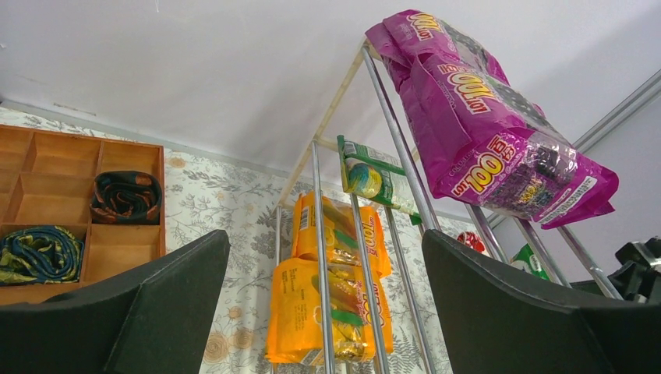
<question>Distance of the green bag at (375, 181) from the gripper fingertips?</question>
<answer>Around 12.8 inches</answer>
